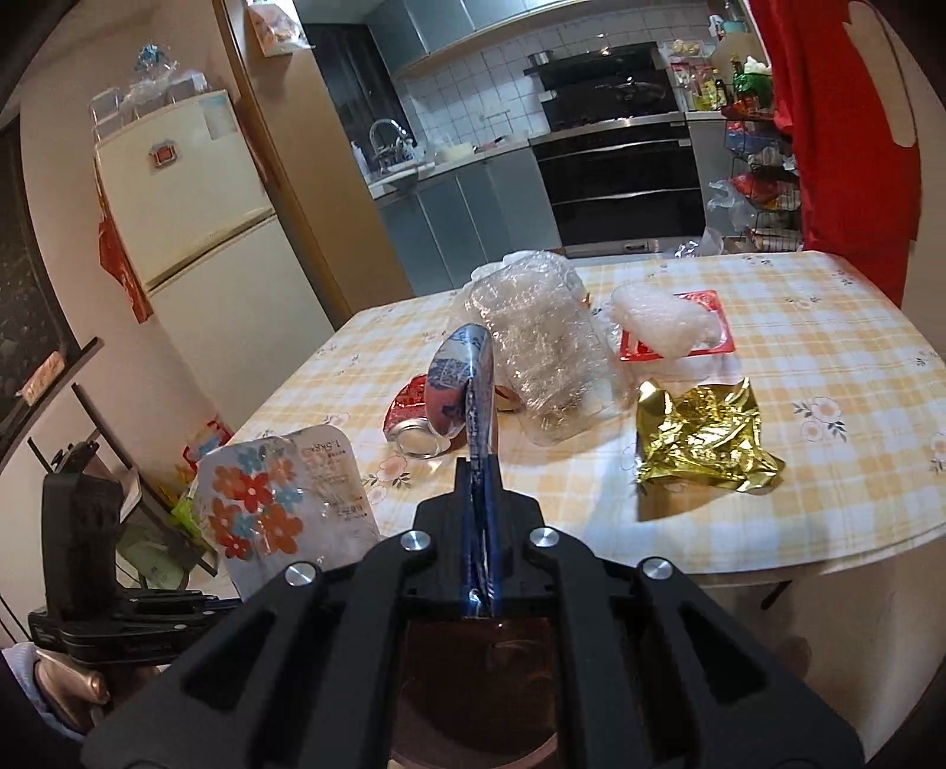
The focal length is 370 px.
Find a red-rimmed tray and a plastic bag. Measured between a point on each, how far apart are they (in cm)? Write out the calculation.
Red-rimmed tray: pixel (638, 354), depth ≈ 34.7 cm
Plastic bag: pixel (569, 383), depth ≈ 33.3 cm
Gap across the image ≈ 8.5 cm
Depth gap = 34.7 − 33.3 = 1.4 cm
Distance = √(gap across the image² + depth gap²) = √(8.5² + 1.4²) = 8.6 cm
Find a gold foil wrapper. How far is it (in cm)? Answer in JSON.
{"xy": [701, 436], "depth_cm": 26.9}
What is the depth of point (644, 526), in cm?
24.4
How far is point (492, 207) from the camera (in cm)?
202.3
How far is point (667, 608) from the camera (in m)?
0.05
